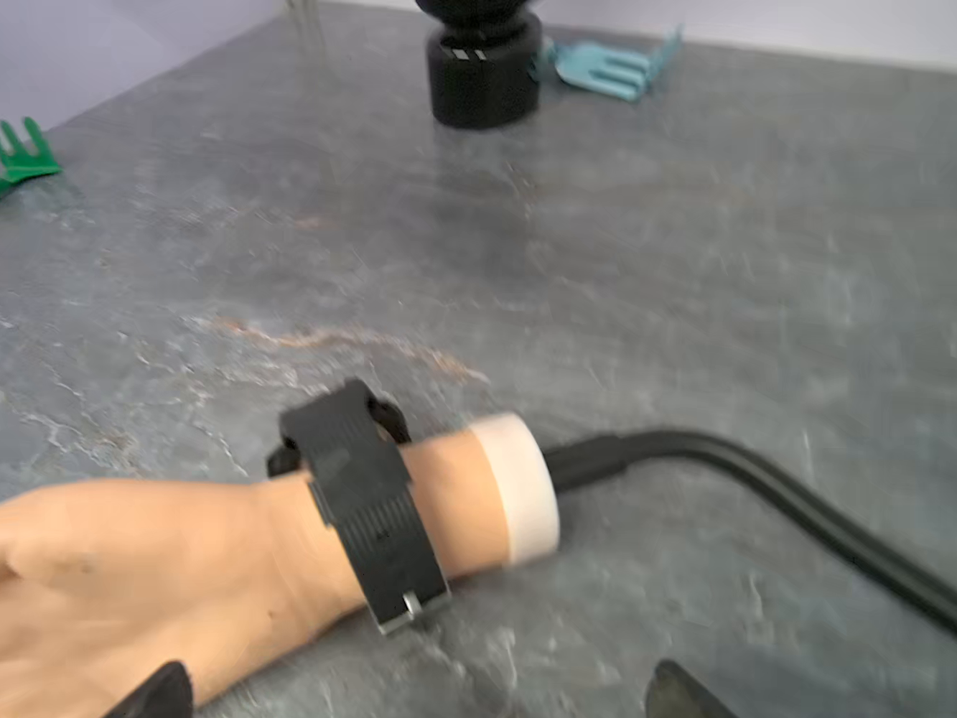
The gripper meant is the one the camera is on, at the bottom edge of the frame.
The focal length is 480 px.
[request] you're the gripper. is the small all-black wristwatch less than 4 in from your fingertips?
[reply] yes
